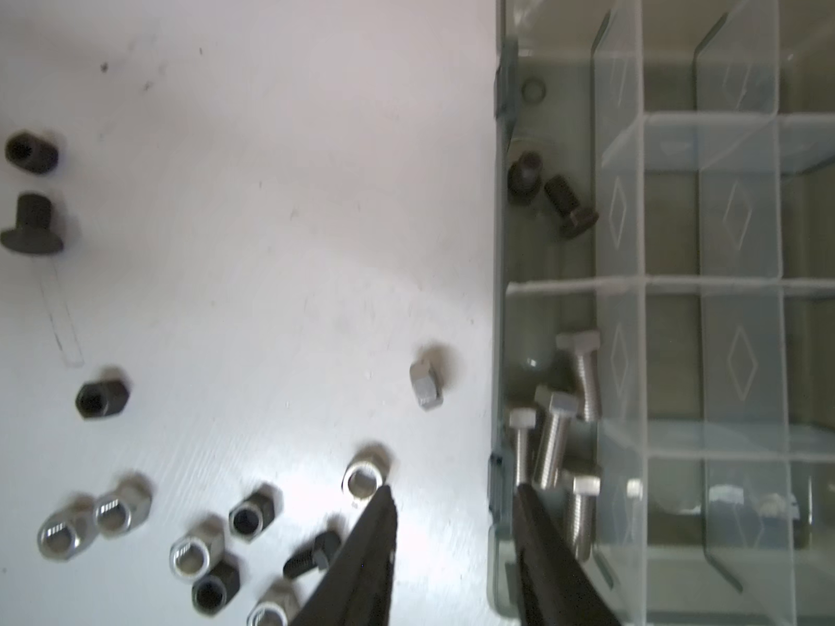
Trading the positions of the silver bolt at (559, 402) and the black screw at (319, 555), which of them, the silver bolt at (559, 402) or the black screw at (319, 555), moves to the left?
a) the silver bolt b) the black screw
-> a)
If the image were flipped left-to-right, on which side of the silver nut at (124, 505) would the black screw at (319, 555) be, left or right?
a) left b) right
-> a)
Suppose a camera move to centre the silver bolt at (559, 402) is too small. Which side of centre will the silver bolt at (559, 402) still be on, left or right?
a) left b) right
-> b)
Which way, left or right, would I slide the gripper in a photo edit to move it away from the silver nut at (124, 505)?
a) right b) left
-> a)
